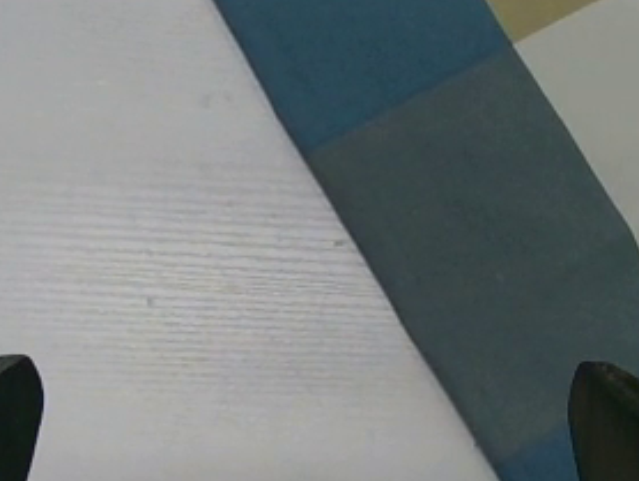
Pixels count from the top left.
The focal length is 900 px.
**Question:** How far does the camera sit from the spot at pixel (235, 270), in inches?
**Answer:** About 13.3 in.

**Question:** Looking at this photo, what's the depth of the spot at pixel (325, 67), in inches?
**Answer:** About 13.9 in.

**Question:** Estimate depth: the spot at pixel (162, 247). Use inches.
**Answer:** About 13.3 in.

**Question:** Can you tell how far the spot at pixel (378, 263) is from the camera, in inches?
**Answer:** About 13.4 in.

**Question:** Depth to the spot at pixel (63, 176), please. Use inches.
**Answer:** About 13.4 in.

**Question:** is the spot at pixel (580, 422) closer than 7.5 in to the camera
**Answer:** Yes.

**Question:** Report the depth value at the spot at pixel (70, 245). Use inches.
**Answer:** About 13.2 in.

